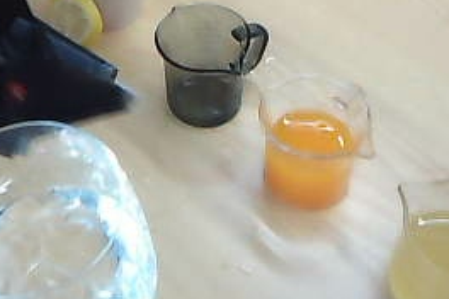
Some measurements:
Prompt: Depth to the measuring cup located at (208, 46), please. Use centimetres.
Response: Approximately 48.1 centimetres.

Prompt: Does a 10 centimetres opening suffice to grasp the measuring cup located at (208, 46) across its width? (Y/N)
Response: Y.

